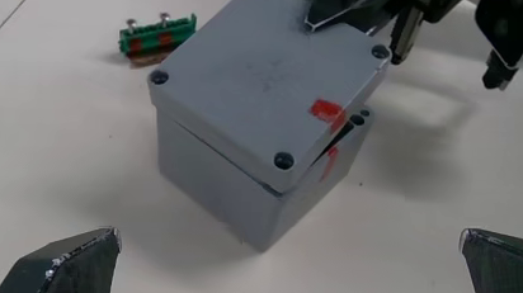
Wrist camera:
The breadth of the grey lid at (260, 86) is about 74 millimeters.
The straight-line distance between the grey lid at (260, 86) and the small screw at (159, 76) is 42 millimeters.
